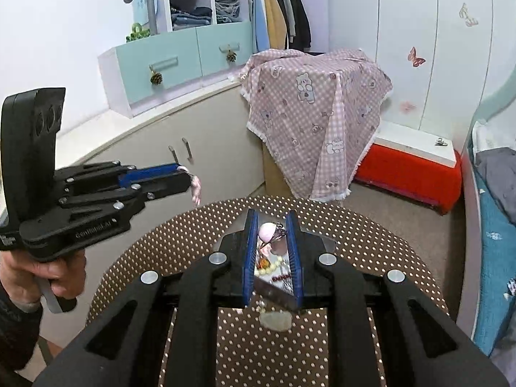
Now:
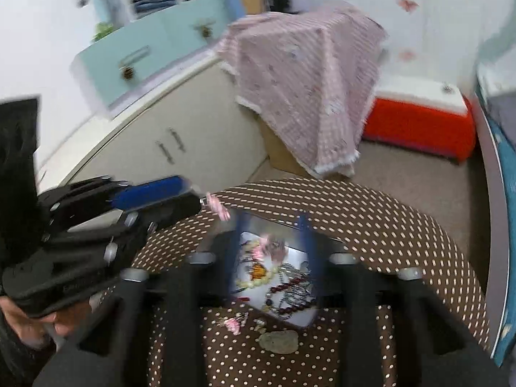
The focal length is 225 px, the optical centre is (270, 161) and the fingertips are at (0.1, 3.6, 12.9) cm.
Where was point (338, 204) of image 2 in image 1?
[331, 222]
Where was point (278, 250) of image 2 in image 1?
[280, 244]
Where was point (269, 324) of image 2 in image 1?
[268, 306]
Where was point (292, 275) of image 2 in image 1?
[290, 268]
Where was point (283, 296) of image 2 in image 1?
[282, 284]
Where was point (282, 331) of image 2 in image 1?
[278, 313]
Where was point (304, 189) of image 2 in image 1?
[300, 206]
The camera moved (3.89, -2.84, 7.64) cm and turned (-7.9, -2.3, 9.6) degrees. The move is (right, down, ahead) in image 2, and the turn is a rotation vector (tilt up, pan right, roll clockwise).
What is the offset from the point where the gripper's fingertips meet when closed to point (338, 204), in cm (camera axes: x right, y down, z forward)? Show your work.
Match in image 1: (331, 222)
Lens distortion: small
With the camera's turn undone = (331, 222) rotated by (7.9, 2.3, -9.6) degrees = (346, 179)
Parallax in y = 179 - 204 = -25 px
Pixels from centre = 179 - 161 = 18 px
Depth = (focal length × move down - pixels from centre × move ahead) / parallax = (225 × (-2.84) - 18 × 7.64) / (-25) = (-639 - 137.52) / (-25) = -776.52 / (-25) = 31.1 cm
Right of the camera ≈ 9.9 cm
Down from the camera ≈ 6.2 cm
From the fingertips = (right, down, depth) - fingertips = (9.9, 6.2, 31.1) - (0.1, 3.6, 12.9) = (9.8, 2.6, 18.2) cm
Between the fingers? no
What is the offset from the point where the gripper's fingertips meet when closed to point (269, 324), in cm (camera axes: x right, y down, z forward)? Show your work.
Match in image 1: (268, 306)
Lens distortion: too large to triangulate
Depth ≈ 20.4 cm
Right of the camera ≈ -0.1 cm
Down from the camera ≈ 18.4 cm
From the fingertips = (right, down, depth) - fingertips = (-0.1, 18.4, 20.4) - (0.1, 3.6, 12.9) = (-0.2, 14.8, 7.5) cm
Between the fingers? no
